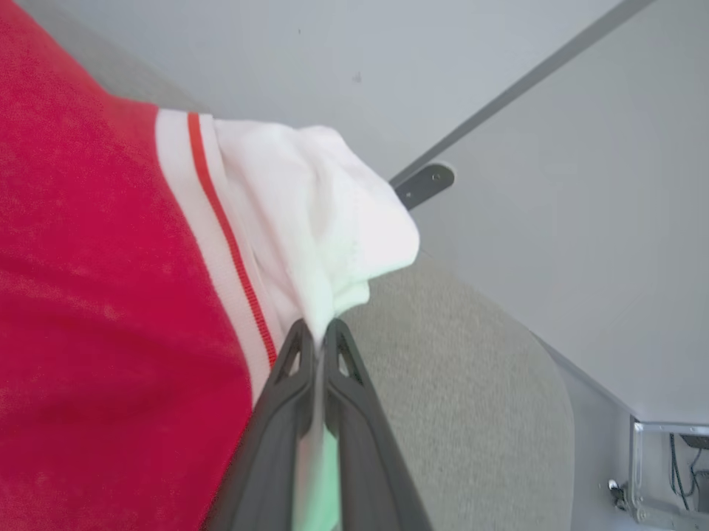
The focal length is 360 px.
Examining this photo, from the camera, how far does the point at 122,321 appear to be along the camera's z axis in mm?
136

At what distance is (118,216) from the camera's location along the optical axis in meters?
0.142

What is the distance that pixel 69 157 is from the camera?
0.139 meters

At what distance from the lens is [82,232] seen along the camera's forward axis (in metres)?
0.139

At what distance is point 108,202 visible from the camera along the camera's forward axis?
141 millimetres

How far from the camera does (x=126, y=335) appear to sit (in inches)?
5.30

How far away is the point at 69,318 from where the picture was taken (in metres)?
0.131
